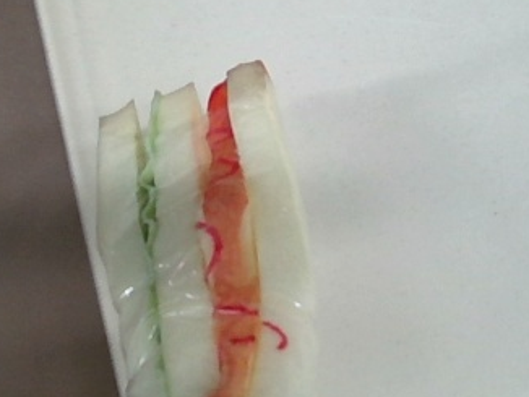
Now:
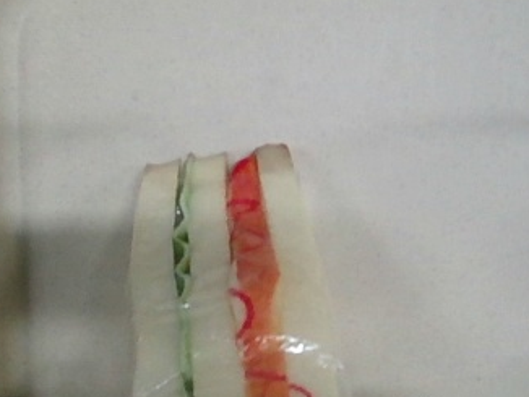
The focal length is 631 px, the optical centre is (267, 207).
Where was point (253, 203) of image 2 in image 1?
moved
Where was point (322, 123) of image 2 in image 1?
[332, 20]
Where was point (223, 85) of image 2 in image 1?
[244, 1]
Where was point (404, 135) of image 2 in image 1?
[403, 17]
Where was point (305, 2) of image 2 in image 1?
out of view
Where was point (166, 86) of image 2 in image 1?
[197, 10]
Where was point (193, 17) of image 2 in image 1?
out of view
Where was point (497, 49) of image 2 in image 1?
out of view
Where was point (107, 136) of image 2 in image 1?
[157, 61]
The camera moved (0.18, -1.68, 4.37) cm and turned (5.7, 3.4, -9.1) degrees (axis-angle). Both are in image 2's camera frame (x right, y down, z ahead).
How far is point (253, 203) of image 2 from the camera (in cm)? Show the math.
Match in image 1: it moved, so can't triangulate
Estimated depth: about 17.4 cm
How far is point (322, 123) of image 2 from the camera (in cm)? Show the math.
Match in image 1: (332, 20)
Lens distortion: small
With the camera's turn undone = (332, 20) rotated by (-5.7, -3.4, 9.1) degrees = (316, 96)
Shift in y = 96 - 123 = -27 px
Pixels from centre = 96 - 207 = -111 px
Depth = (focal length * move down - pixels from centre * move ahead) / shift = (631 * (-1.68) - (-111) * 4.37) / (-27) = (-1060.08 - (-485.07)) / (-27) = -575.01 / (-27) = 21.3 cm
